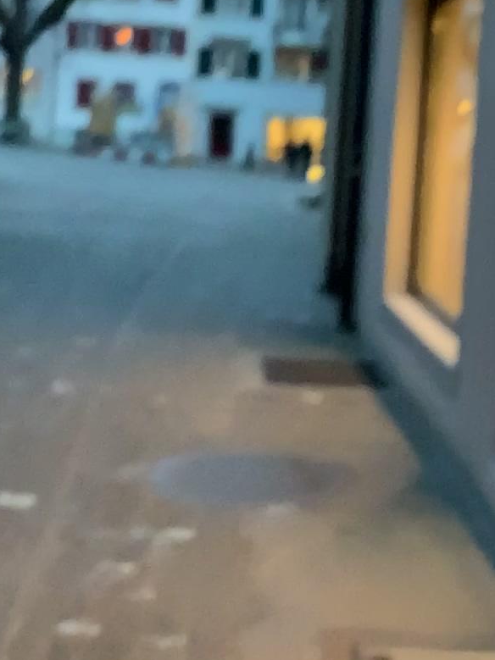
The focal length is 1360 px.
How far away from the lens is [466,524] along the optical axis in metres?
4.42

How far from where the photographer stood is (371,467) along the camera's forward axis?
4.83m

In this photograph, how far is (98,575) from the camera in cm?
387

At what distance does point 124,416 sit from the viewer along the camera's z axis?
5.05m

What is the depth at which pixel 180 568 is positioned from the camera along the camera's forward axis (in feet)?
13.0
